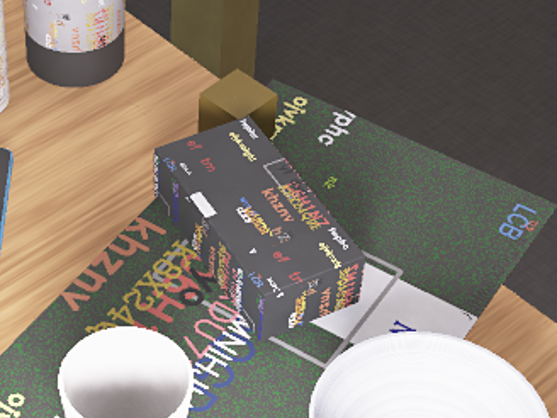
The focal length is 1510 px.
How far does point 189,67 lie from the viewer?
133.8 centimetres

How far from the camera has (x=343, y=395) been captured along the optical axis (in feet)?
3.48

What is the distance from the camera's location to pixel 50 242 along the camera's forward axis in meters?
1.18

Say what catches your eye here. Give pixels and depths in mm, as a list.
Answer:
- cup [126, 398]: 1011 mm

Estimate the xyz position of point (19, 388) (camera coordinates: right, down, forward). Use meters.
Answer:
(-0.185, 0.128, 1.076)

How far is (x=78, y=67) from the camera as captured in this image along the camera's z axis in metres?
1.29

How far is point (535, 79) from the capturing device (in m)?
2.73

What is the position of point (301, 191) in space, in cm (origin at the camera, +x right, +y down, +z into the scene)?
(1.7, -1.4, 116.1)

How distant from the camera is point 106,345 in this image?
3.203 feet

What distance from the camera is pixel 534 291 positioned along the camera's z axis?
237.3 centimetres

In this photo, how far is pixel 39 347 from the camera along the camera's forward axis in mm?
1103
